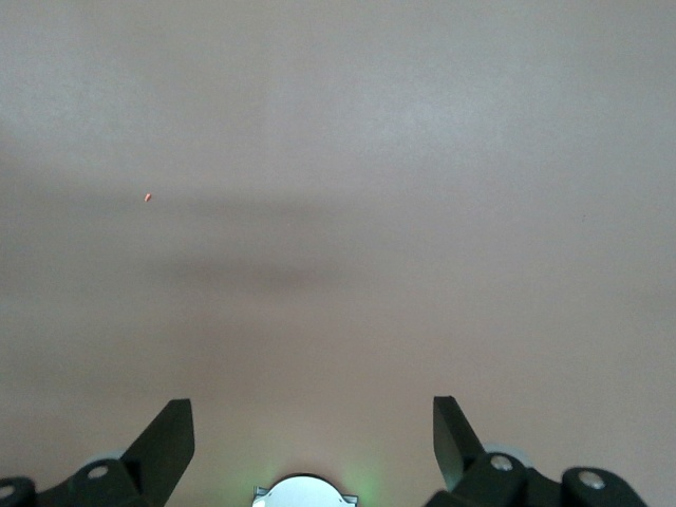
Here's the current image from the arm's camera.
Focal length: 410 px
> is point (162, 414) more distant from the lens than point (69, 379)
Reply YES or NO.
NO.
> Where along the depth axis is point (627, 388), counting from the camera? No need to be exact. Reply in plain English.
Seen from the camera, point (627, 388) lies at a depth of 669 mm.
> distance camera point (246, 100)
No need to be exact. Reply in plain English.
The distance between the lens and point (246, 100) is 576 mm.
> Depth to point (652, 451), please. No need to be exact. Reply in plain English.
Judging by eye, point (652, 451) is 699 mm from the camera.
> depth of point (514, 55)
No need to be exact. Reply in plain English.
The estimated depth of point (514, 55) from the camera is 548 mm.
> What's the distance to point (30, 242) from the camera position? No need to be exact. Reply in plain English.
The distance between the camera and point (30, 242) comes out to 644 mm.
